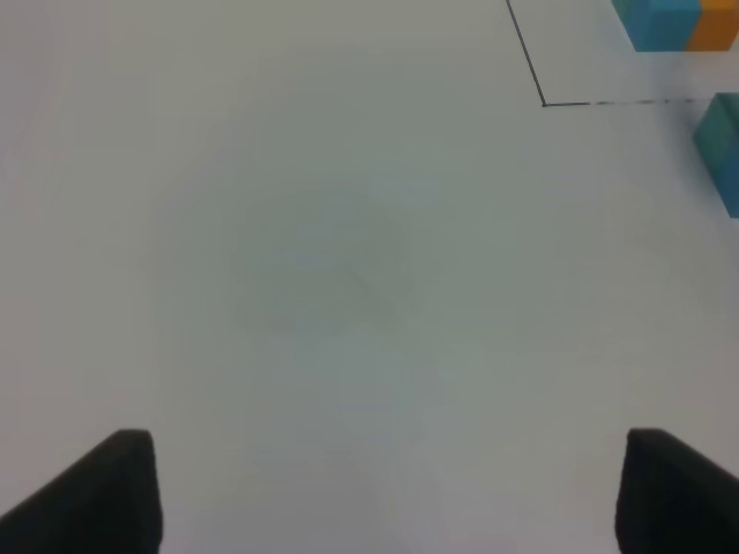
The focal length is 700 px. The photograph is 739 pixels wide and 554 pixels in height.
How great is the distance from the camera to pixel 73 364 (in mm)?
378

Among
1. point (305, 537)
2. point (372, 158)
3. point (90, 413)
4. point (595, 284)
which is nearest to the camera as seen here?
point (305, 537)

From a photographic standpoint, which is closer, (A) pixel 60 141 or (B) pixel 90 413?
(B) pixel 90 413

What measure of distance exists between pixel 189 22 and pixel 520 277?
333 millimetres

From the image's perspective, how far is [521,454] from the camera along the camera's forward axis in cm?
35.5

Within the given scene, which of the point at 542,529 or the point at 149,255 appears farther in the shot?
the point at 149,255

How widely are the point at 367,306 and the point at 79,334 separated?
0.525ft

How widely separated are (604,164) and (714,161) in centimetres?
7.0

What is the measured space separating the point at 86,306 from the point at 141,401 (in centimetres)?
7.2

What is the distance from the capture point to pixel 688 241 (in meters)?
0.436

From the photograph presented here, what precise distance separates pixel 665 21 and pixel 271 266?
0.357 m

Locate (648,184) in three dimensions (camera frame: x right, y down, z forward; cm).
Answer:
(18.3, -5.9, 46.3)

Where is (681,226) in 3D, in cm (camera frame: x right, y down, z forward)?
(19.6, -2.9, 44.3)

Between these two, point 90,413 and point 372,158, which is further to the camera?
point 372,158

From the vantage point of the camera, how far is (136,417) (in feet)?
1.183

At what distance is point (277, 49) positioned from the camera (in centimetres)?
53.8

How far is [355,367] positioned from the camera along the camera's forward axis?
381mm

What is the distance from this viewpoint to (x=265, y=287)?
0.410 m

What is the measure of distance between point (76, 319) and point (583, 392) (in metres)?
0.280

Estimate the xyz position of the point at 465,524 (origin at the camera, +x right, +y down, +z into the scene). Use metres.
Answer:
(0.046, 0.119, 0.334)

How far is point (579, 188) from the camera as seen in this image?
0.460 metres

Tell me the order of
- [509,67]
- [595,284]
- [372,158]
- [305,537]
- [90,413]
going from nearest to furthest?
[305,537] < [90,413] < [595,284] < [372,158] < [509,67]

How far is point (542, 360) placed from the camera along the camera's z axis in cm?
38.6
